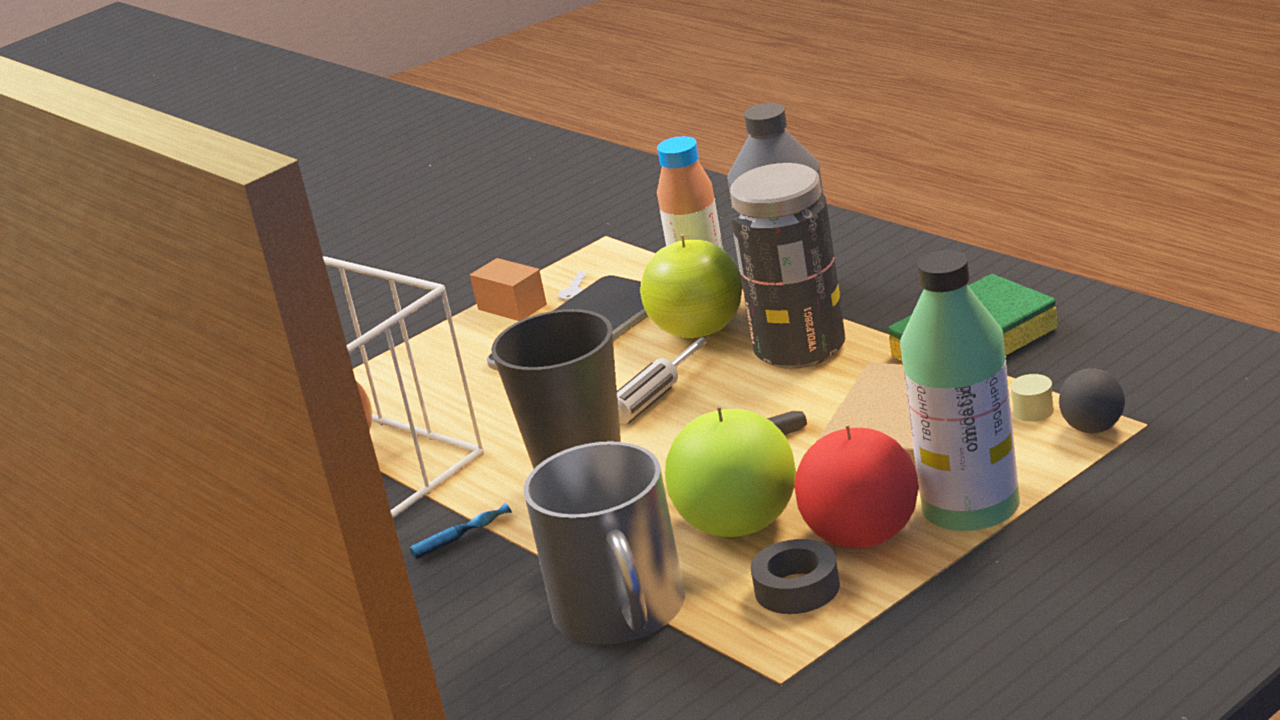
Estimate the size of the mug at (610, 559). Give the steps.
True size ≈ 12.4 cm
Edge pixels: (584, 445), (629, 640)
Size in the image = √((629 − 584)² + (640 − 445)²) = 200 px
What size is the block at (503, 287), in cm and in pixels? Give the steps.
True size ≈ 6.2 cm
Edge pixels: (471, 279), (545, 299)
Size in the image = √((545 − 471)² + (299 − 279)²) = 77 px
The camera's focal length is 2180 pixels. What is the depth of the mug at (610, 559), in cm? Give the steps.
Depth = focal length × true size / size in the image = 2180 × 12.4 / 200 = 135.2 cm
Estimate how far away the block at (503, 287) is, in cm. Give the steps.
Depth = focal length × true size / size in the image = 2180 × 6.2 / 77 = 175.5 cm
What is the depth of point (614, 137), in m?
3.76
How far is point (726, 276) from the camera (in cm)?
161.8
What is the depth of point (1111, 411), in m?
1.42
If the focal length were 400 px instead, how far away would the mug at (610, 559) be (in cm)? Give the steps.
Depth = focal length × true size / size in the image = 400 × 12.4 / 200 = 24.8 cm
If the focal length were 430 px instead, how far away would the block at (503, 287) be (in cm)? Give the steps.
Depth = focal length × true size / size in the image = 430 × 6.2 / 77 = 34.6 cm
